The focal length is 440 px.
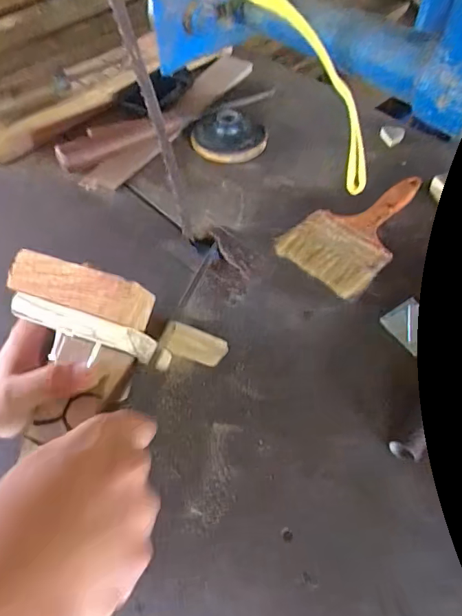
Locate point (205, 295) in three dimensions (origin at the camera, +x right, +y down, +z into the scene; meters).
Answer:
(-0.024, -0.011, 0.407)

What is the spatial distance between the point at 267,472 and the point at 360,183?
20.9 centimetres

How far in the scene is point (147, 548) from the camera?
0.217 meters

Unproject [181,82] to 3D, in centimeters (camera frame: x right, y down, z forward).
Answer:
(-6.4, -29.2, 57.0)

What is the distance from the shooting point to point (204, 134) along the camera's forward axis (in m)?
0.516

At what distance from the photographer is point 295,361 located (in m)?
0.371

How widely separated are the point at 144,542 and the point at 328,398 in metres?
0.187

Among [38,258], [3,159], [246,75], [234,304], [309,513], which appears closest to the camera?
[38,258]

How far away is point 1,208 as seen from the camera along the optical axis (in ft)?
1.657

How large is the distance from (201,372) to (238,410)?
4.5 cm

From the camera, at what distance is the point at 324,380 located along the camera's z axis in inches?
14.17

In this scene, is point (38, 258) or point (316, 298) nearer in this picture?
point (38, 258)

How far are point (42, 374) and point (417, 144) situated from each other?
0.491m

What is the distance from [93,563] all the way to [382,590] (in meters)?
0.196

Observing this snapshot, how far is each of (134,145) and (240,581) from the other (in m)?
0.455

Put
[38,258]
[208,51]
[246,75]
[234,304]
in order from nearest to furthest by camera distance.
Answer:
[38,258]
[208,51]
[234,304]
[246,75]

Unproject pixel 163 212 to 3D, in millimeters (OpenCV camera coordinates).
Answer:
(-71, -101, 465)

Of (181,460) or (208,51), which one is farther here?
(181,460)

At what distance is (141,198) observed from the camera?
1.580ft

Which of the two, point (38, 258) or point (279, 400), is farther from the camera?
point (279, 400)

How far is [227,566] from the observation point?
0.288 meters

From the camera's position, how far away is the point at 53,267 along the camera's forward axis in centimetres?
24.0

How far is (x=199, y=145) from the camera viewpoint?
518mm
